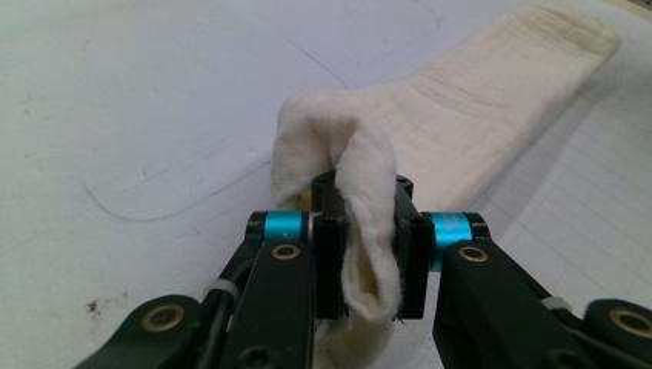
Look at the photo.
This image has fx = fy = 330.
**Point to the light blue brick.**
Not found

**cloth visible?**
Yes

**Is the point at (48,48) nearer than 20 inches to the camera or not?**
Yes

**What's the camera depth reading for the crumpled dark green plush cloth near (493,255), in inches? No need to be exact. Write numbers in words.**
No crumpled dark green plush cloth in this image

**Depth to the point at (420,166), please. (in inches) No need to be exact. Write numbers in words.**
Six inches

